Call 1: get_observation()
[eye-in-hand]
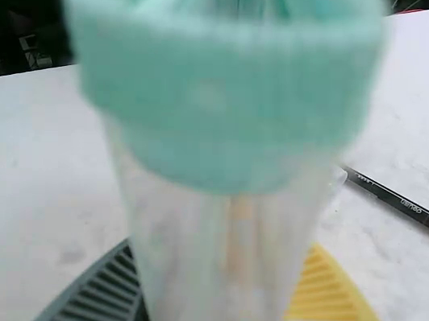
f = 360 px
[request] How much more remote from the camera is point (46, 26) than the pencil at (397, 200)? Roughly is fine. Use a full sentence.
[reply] Compared with the pencil at (397, 200), point (46, 26) is farther from the lens by 38 centimetres.
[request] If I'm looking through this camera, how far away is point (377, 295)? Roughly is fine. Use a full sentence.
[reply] From where the picture was taken, point (377, 295) is about 22 centimetres away.
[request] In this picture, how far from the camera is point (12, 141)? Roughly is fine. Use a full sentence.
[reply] The camera sees point (12, 141) at a depth of 34 centimetres.
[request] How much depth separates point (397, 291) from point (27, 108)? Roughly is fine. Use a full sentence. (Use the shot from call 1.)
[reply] From the viewpoint, point (27, 108) is farther than point (397, 291) by approximately 15 centimetres.
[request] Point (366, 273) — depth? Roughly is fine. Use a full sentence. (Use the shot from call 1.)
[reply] The camera sees point (366, 273) at a depth of 24 centimetres.
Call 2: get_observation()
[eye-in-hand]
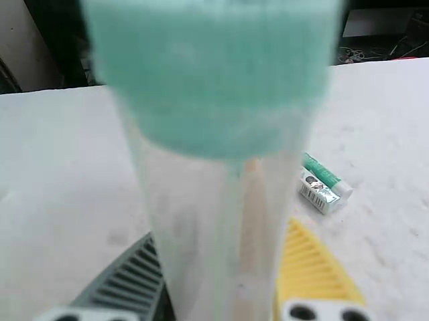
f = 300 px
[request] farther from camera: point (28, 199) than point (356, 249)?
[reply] Yes
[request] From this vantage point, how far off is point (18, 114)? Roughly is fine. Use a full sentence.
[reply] Point (18, 114) appears at a camera distance of 39 centimetres.
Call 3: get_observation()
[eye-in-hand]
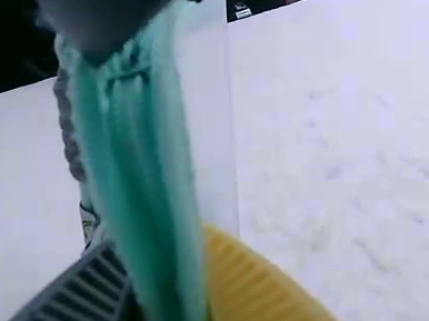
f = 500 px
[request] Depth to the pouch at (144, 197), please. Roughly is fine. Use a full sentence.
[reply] The camera depth at the pouch at (144, 197) is 10 centimetres.
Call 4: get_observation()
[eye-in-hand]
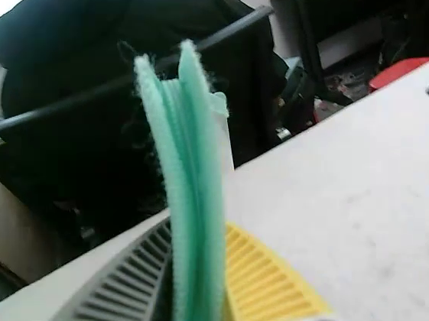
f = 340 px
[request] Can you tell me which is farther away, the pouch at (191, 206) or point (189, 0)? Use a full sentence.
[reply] Of the pouch at (191, 206) and point (189, 0), the more distant from the viewpoint is point (189, 0).
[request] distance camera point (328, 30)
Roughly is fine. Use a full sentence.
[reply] Looking through the camera, point (328, 30) is about 236 centimetres away.
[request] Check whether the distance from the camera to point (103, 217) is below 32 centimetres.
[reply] No
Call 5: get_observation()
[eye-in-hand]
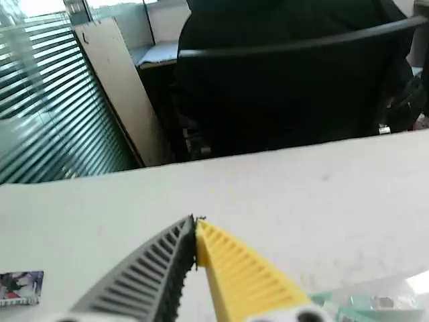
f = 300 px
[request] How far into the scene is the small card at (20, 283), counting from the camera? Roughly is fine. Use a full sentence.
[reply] The small card at (20, 283) appears at a camera distance of 36 centimetres.
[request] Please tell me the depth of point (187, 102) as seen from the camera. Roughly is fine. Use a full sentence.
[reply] Point (187, 102) is at a depth of 79 centimetres.
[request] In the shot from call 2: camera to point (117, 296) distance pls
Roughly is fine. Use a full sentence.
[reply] The distance between the camera and point (117, 296) comes out to 8 centimetres.
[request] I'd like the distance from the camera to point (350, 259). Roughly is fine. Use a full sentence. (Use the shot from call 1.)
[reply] The camera sees point (350, 259) at a depth of 24 centimetres.
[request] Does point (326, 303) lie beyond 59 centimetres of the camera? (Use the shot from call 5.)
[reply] No
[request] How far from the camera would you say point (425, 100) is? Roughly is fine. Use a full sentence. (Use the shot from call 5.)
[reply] The photo places point (425, 100) at a depth of 128 centimetres.
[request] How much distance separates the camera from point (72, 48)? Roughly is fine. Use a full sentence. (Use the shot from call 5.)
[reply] As far as I can tell, point (72, 48) is 101 centimetres from the camera.
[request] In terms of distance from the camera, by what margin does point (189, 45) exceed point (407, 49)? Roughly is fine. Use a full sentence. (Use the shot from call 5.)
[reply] The depth gap between point (407, 49) and the farther point (189, 45) is 17 centimetres.
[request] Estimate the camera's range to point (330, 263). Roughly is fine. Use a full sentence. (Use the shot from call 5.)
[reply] From the lens, point (330, 263) is about 33 centimetres away.
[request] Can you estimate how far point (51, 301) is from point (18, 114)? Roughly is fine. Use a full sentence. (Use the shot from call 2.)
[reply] The vector from point (18, 114) to point (51, 301) has a length of 28 centimetres.
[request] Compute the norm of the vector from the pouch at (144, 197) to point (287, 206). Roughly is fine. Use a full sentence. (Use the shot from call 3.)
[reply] A string stretched from the pouch at (144, 197) to point (287, 206) would measure 25 centimetres.
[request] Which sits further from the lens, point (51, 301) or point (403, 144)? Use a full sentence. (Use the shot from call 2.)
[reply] Of point (403, 144) and point (51, 301), the one farther from the camera is point (403, 144).
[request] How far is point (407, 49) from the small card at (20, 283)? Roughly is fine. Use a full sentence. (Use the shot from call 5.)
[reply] distance from point (407, 49) to the small card at (20, 283) is roughly 77 centimetres
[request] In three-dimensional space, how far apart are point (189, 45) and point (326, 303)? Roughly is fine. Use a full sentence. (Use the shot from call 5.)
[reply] Measured point to point, point (189, 45) and point (326, 303) are 68 centimetres apart.
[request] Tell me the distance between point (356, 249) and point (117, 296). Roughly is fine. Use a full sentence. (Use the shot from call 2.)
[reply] The actual distance between point (356, 249) and point (117, 296) is close to 21 centimetres.
